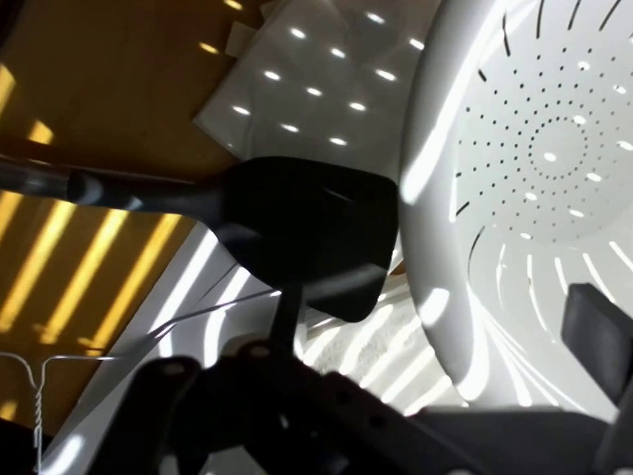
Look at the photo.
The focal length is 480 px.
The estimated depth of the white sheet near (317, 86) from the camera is 28.6 cm.
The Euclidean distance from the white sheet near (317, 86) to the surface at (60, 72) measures 14.3 cm.
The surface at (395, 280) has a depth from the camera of 31.0 cm.
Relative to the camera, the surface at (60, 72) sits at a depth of 28.1 cm.
